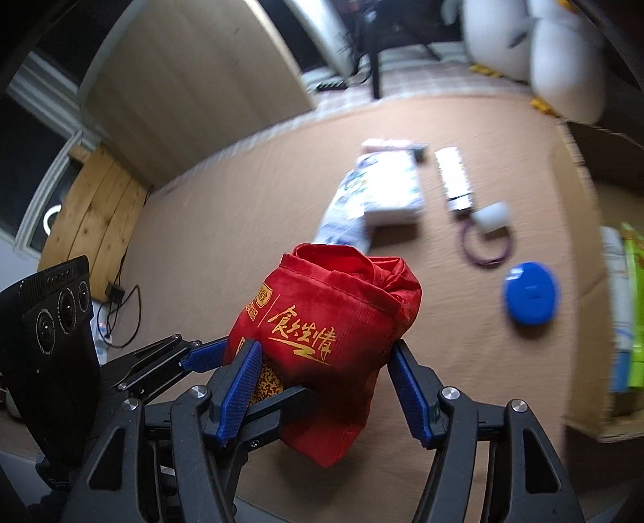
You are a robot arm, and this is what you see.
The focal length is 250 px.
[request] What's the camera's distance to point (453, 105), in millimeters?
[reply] The camera is 236 mm from point (453, 105).
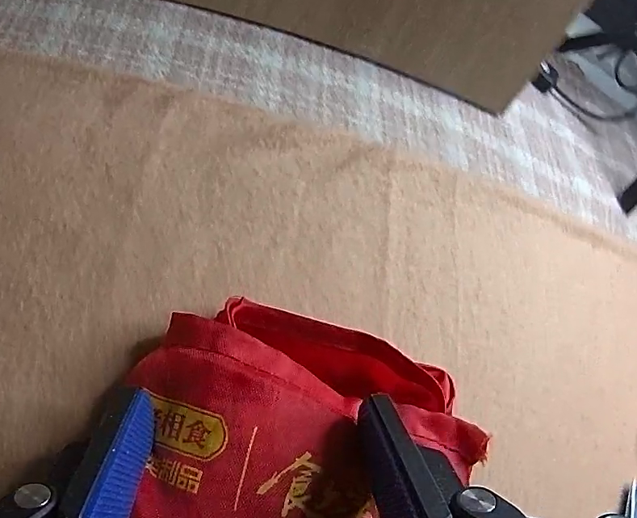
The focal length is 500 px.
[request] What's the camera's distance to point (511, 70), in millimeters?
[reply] The camera is 241 mm from point (511, 70).
